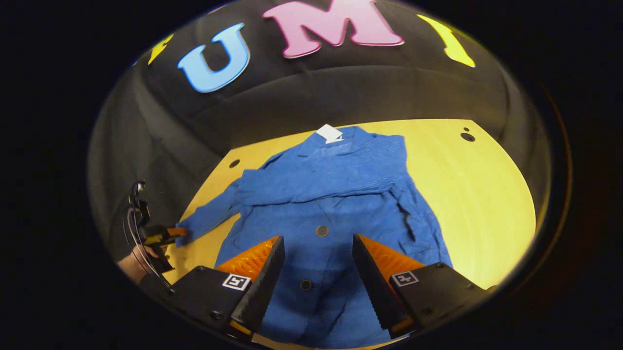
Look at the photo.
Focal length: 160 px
Of the blue jacket located at (340, 194) and the surface at (323, 71), the one sitting further away is the surface at (323, 71).
Of the surface at (386, 239) and the surface at (442, 172), the one sitting further away is the surface at (442, 172).
Of the surface at (403, 115) and the surface at (439, 191), the one sitting further away is the surface at (403, 115).
Of the surface at (350, 77) and the surface at (312, 92), the one sitting further away is the surface at (312, 92).
The estimated distance from the blue jacket located at (340, 194) to the surface at (386, 239) is 0.13 meters.
